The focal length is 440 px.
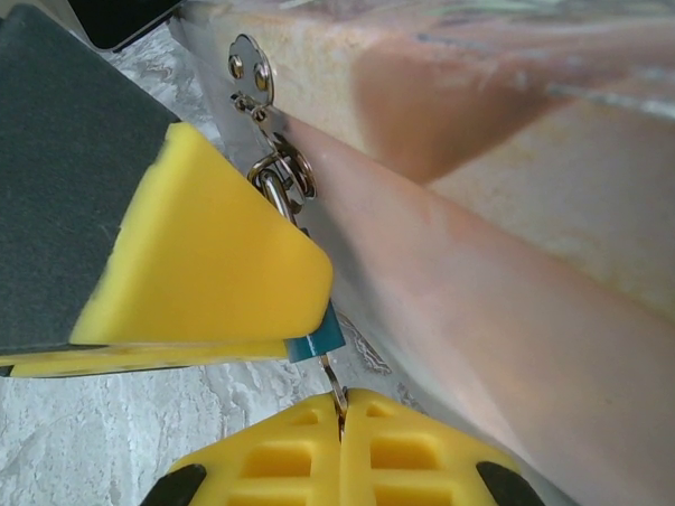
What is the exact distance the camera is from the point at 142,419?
0.697 ft

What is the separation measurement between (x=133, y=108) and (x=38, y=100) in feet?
0.044

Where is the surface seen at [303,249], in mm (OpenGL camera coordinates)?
(-6, 1, -77)

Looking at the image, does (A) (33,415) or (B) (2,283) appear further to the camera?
(A) (33,415)

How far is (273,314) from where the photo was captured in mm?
73

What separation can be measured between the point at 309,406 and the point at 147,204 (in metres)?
0.048

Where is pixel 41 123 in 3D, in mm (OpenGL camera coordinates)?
(-43, 19, -63)

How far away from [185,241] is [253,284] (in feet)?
0.044

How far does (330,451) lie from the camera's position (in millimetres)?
68

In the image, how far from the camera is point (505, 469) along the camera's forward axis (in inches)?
2.43

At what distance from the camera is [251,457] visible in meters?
0.071

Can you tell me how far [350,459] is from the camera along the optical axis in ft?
0.213

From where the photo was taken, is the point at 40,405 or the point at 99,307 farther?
the point at 40,405

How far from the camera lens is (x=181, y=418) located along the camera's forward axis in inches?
8.06

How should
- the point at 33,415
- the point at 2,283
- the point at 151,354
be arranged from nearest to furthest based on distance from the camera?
the point at 2,283
the point at 151,354
the point at 33,415

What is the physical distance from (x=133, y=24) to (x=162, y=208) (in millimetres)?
91

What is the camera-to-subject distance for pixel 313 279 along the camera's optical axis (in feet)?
0.258

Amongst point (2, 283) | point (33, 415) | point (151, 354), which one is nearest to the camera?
point (2, 283)

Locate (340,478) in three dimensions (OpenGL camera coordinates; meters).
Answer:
(0.000, -0.032, -0.061)

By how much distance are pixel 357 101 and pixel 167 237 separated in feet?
0.108

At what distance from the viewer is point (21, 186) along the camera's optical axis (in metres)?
0.060

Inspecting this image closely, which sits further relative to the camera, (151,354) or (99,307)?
(151,354)
